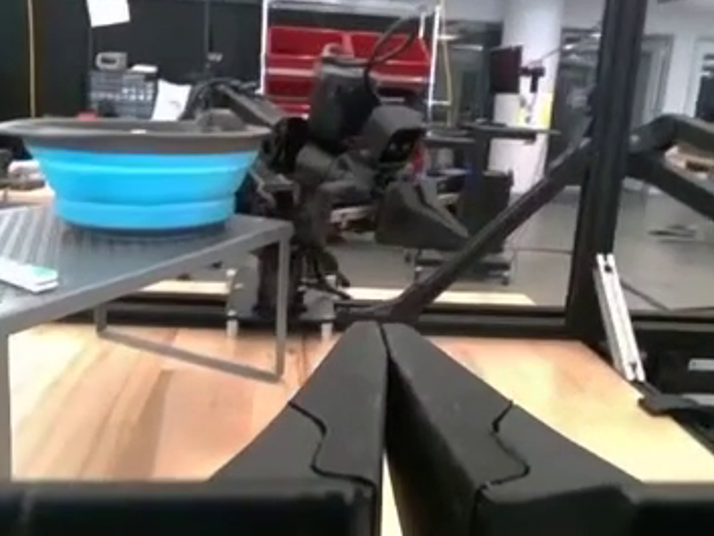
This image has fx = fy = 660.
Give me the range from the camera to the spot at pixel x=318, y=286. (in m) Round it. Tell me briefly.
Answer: Roughly 0.79 m.
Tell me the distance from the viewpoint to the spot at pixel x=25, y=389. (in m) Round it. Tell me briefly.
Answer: Roughly 0.56 m from the viewpoint.
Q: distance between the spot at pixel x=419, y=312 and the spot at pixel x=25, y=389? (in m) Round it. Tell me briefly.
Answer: roughly 0.42 m
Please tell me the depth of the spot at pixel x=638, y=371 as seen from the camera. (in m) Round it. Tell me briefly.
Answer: 0.70 m.
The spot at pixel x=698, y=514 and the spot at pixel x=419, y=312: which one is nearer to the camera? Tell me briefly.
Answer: That would be the spot at pixel x=698, y=514.
